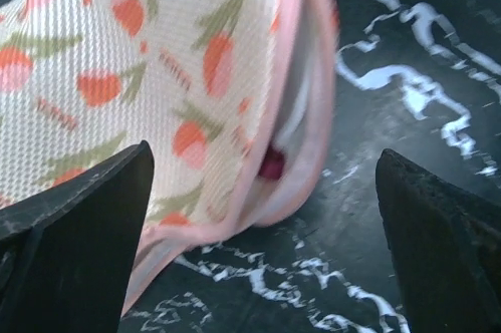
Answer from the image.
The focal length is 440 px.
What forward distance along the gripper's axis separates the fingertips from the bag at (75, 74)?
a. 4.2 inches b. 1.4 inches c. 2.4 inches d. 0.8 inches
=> c
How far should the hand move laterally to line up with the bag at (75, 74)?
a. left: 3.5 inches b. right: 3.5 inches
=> a
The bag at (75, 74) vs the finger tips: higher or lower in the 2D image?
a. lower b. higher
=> b
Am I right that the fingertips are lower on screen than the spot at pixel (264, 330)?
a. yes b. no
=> b
